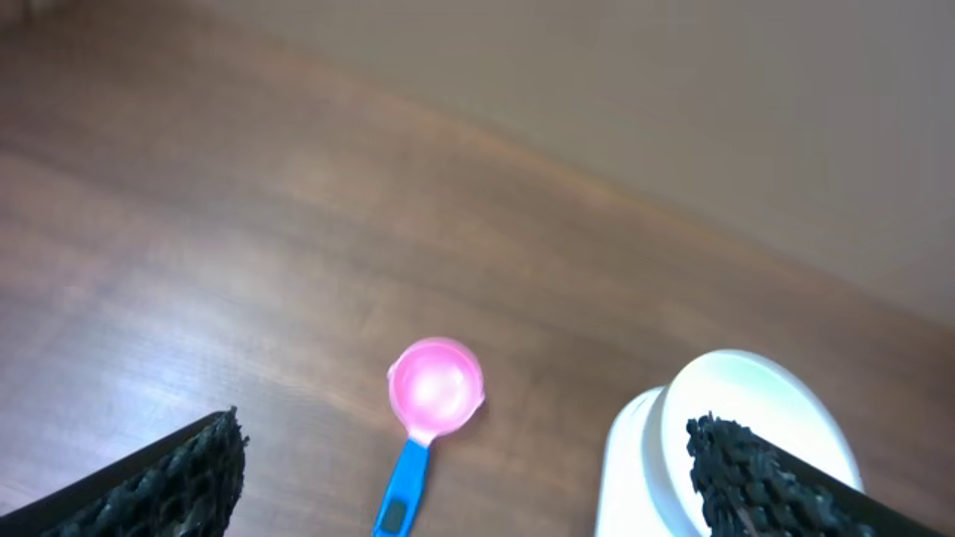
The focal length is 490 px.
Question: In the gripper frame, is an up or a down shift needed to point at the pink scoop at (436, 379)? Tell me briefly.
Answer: Move the gripper down.

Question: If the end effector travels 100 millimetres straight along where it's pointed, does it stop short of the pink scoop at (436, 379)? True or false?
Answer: true

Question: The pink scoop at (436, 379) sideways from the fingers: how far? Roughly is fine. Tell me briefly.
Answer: I'd say 37 millimetres left.

